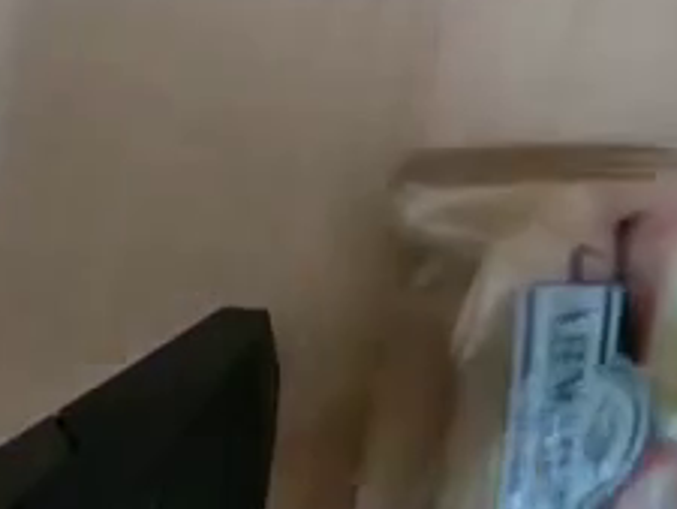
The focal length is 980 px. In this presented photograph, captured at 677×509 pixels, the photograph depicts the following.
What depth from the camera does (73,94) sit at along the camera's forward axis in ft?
0.36

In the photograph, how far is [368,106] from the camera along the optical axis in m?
0.11

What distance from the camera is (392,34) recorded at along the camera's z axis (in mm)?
107

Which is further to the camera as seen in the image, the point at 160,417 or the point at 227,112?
the point at 227,112

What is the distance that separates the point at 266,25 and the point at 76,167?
2.6 cm

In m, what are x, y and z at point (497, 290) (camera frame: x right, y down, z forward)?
(0.018, 0.004, 0.112)

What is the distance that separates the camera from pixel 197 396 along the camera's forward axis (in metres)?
0.08

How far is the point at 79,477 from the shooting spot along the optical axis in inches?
2.67

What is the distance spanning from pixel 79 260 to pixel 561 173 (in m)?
0.06

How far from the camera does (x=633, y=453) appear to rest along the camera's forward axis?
4.44 inches

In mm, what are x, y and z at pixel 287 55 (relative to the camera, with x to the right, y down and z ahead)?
(-6, -22, 108)

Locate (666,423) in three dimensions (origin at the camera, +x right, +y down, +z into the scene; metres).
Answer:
(0.038, 0.020, 0.113)

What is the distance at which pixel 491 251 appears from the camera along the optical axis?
11.1 cm

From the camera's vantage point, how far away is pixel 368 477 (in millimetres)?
116

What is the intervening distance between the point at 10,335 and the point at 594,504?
6.9 cm

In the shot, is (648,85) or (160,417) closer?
(160,417)

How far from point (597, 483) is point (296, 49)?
61 mm

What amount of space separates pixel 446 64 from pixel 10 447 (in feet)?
0.20

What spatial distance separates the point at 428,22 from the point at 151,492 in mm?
60

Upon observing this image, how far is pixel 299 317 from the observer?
113 mm
